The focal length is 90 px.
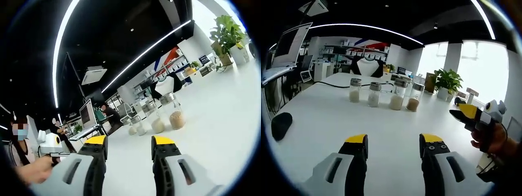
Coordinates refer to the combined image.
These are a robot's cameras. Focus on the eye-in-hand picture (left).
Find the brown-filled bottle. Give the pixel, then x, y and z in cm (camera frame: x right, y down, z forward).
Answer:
(176, 115), at (15.1, 5.6, 24.0)

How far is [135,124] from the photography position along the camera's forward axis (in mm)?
369

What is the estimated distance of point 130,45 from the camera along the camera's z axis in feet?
10.059

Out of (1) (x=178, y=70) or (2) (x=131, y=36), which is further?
(1) (x=178, y=70)

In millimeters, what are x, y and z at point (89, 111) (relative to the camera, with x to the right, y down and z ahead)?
(-372, 127, 740)

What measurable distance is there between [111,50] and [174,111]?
3.340 meters

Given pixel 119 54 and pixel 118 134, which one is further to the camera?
pixel 119 54

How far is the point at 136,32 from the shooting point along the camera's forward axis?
2.511 m

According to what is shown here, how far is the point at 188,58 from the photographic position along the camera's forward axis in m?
3.560

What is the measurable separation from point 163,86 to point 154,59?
15.915 ft

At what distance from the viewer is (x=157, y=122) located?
0.296 metres

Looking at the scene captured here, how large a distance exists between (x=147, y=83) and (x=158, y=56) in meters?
2.536

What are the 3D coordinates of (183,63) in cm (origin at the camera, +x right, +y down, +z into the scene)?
(297.1, -186.3, 373.8)

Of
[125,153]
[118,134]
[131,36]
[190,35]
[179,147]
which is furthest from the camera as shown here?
[190,35]

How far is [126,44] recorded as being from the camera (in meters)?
2.948

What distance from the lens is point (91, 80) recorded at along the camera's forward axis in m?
3.390

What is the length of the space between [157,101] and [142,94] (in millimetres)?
4588

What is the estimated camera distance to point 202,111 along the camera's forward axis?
0.726 ft
